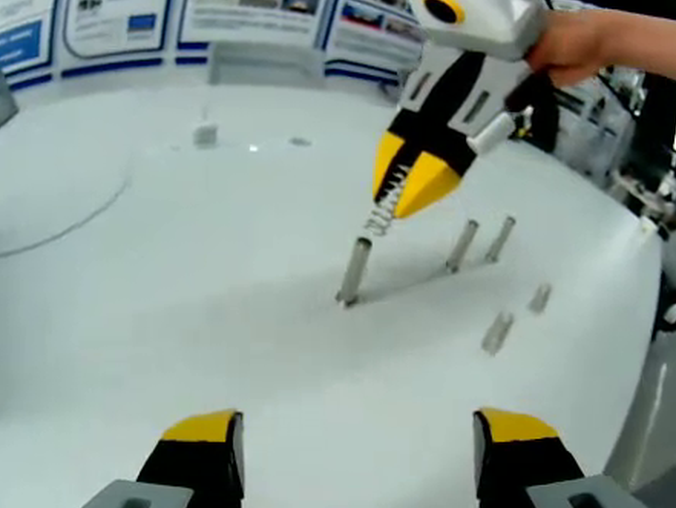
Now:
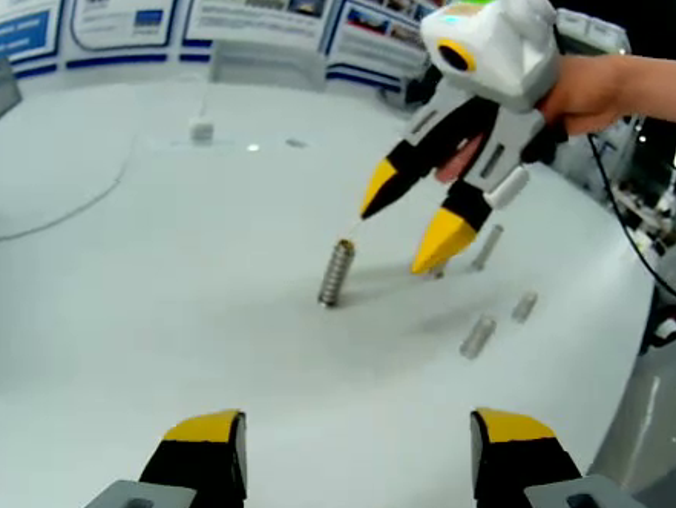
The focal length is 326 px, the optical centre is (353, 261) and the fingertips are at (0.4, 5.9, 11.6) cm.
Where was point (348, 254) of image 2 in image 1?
[366, 251]
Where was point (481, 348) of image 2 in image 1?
[501, 342]
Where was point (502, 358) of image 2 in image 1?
[521, 351]
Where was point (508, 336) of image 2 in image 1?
[525, 329]
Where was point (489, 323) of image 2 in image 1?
[508, 316]
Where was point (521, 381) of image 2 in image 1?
[539, 374]
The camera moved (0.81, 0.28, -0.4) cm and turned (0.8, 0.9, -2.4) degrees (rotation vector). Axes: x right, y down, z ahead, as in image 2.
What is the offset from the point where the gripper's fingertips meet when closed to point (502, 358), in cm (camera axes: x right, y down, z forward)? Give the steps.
In image 1: (521, 351)
Lens distortion: too large to triangulate
Depth ≈ 25.8 cm
Right of the camera ≈ 13.1 cm
Down from the camera ≈ 8.5 cm
From the fingertips = (right, down, depth) - fingertips = (13.1, 8.5, 25.8) - (0.4, 5.9, 11.6) = (12.7, 2.6, 14.2) cm
Would the fingertips close on that exact spot? no
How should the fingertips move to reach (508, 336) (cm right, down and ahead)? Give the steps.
In image 1: (525, 329)
Lens distortion: too large to triangulate
Depth ≈ 28.4 cm
Right of the camera ≈ 14.9 cm
Down from the camera ≈ 7.2 cm
From the fingertips = (right, down, depth) - fingertips = (14.9, 7.2, 28.4) - (0.4, 5.9, 11.6) = (14.5, 1.3, 16.8) cm
Would the fingertips close on that exact spot? no
